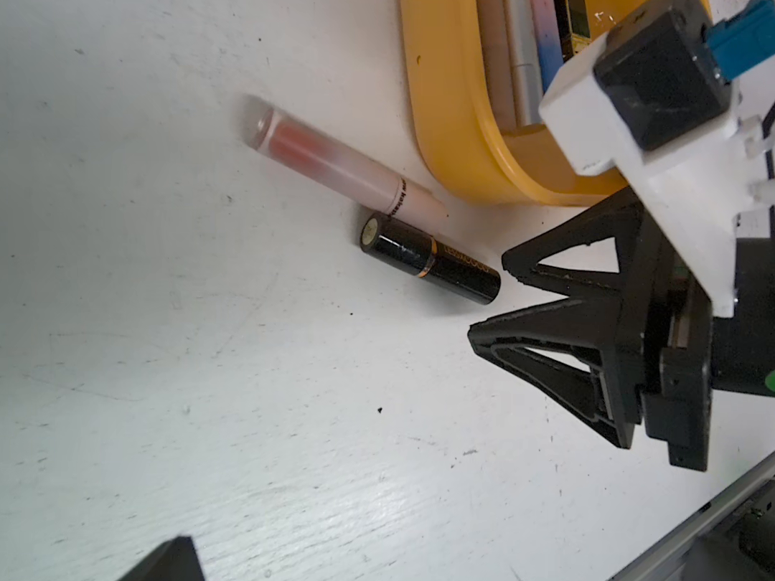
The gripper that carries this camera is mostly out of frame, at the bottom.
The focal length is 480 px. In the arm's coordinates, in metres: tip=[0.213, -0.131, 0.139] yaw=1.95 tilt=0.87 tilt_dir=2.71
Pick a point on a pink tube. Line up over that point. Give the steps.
Pink tube: at (288, 142)
Spot straight below the gripper: (249, 448)
Gap right in the picture ≈ 0.006 m
Gap up in the picture ≈ 0.115 m
Picture right, in the arm's axes = (cos(yaw), sin(yaw)) = (cos(1.95), sin(1.95)) = (-0.370, 0.929)
Picture up, in the arm's axes = (-sin(yaw), cos(yaw)) = (-0.929, -0.370)
Move = gap right * picture right + gap up * picture up = 0.006 * (-0.370, 0.929) + 0.115 * (-0.929, -0.370) = (-0.109, -0.037) m
New position = tip + move = (0.213, -0.131) + (-0.109, -0.037) = (0.104, -0.168) m
Length of the move = sqrt((-0.109)^2 + (-0.037)^2) = 0.115 m
Lined up before the move (within 0.02 m)? 0.115 >= 0.02, so no
